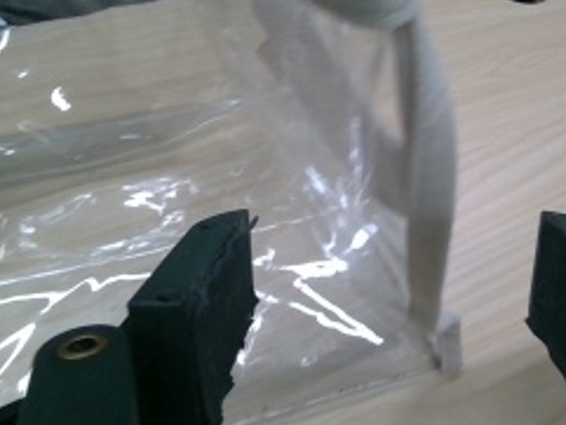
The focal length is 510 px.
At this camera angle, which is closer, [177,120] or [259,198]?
[259,198]

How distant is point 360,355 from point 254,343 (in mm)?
50

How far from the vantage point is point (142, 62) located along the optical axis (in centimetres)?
36.2

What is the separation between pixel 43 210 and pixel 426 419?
0.730 feet

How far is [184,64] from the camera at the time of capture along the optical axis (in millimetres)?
359

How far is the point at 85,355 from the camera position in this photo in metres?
0.069

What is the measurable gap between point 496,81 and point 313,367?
241mm

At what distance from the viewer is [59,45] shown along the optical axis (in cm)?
37.2

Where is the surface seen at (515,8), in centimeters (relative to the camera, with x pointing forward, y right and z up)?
(39.6, 18.9, 16.7)

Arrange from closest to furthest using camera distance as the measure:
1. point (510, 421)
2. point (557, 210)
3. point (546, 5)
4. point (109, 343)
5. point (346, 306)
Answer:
point (109, 343) < point (510, 421) < point (346, 306) < point (557, 210) < point (546, 5)

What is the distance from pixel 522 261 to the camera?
10.23 inches

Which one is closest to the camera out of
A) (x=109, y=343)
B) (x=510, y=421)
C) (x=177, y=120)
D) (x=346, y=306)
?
(x=109, y=343)

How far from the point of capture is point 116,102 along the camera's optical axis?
0.338 metres

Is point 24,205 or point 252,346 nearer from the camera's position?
point 252,346

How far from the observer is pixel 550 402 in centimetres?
21.6

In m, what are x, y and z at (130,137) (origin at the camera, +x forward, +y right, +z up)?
(0.320, -0.090, 0.045)

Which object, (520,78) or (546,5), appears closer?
(520,78)

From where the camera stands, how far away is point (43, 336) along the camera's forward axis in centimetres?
24.6

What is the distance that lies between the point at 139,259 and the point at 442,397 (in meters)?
0.162

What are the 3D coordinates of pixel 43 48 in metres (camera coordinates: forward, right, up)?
(0.371, -0.160, 0.111)

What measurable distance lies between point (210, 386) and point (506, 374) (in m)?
0.193

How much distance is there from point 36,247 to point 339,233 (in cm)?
15.4

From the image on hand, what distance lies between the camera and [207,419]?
77mm
